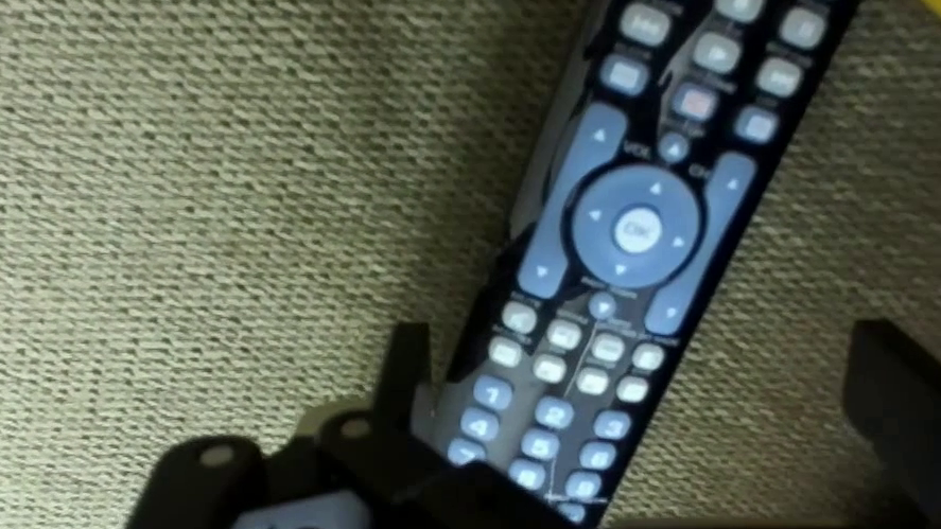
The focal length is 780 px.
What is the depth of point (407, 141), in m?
0.169
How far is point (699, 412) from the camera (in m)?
0.200
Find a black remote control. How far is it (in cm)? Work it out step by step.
Pixel: (596, 323)
Opposite edges: (543, 124), (746, 226)
Apparent span = sqrt((746 - 543)^2 + (226 - 124)^2) = 227 px
True span ≈ 4.7 cm
Depth = focal length * true span / apparent span = 780 * 4.7 / 227 = 16.1 cm
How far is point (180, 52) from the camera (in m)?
0.161
